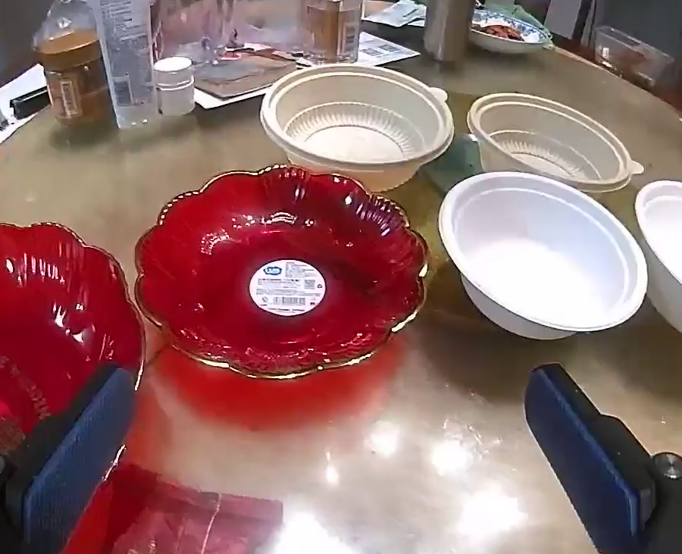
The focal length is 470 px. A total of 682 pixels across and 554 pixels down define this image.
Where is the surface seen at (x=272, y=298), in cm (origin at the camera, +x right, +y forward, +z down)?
(-3.8, 26.0, 1.2)

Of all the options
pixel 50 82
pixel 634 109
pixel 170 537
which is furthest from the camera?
pixel 634 109

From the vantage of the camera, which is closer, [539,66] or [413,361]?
[413,361]

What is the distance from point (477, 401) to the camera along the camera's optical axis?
26.3cm

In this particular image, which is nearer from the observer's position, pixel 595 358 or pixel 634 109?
pixel 595 358

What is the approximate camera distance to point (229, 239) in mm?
283

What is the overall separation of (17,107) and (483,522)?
0.60m

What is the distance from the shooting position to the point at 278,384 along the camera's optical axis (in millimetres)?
262

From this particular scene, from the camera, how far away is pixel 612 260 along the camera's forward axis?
0.849ft

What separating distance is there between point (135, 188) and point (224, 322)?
0.19 metres

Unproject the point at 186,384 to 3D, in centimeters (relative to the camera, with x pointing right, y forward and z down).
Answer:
(-8.9, 25.5, 6.3)

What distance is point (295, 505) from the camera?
0.21 meters

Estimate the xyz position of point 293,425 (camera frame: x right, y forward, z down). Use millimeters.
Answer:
(-25, 246, 82)

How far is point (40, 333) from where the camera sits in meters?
0.22

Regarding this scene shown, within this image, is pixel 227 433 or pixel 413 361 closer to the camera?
pixel 227 433

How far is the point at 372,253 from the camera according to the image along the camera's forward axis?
10.96 inches

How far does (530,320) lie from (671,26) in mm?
1583

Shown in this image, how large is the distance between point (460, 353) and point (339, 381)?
78 mm

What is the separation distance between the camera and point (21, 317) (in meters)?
0.22

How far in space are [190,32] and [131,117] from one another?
135 millimetres

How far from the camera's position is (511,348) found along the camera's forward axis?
28.9cm

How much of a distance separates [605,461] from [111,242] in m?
0.34

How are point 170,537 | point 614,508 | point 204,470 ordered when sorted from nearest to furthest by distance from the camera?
point 614,508
point 170,537
point 204,470
